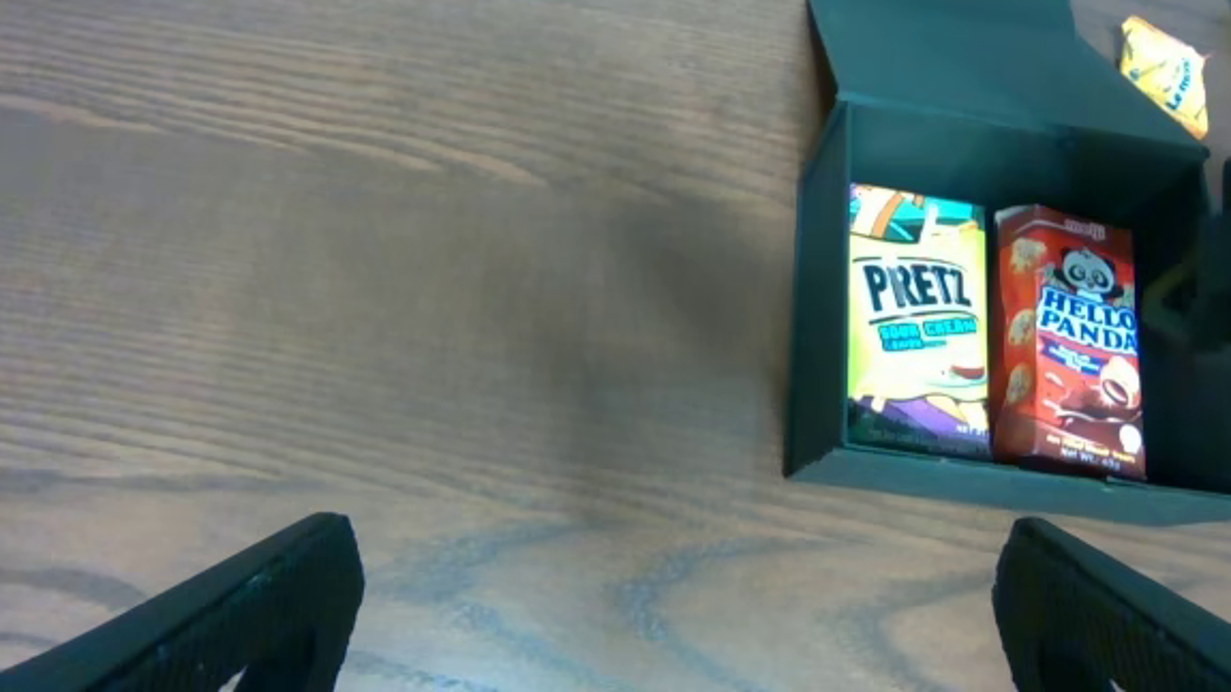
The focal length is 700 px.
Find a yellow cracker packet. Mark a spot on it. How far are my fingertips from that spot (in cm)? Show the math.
Where the fingertips would meet: at (666, 554), depth ≈ 9.5 cm
Yellow cracker packet: at (1161, 61), depth ≈ 46.5 cm
Forward = object depth - fingertip depth = 46.5 - 9.5 = 37.0 cm
Right of the fingertips ≈ 33.1 cm
Down from the fingertips ≈ -20.1 cm
Distance = √(forward² + right² + down²) = √(37.0² + 33.1² + (-20.1)²) = 53.6 cm
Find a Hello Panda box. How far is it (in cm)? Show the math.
Pixel: (1069, 401)
Opposite edges: (1000, 342), (1137, 342)
Span in pixels = 1137 - 1000 = 137 px
Actual span ≈ 7.0 cm
Distance = focal length × actual span / span in pixels = 700 × 7.0 / 137 = 35.8 cm
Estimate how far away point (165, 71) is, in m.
0.410
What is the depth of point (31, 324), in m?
0.346
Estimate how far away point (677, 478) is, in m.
0.348
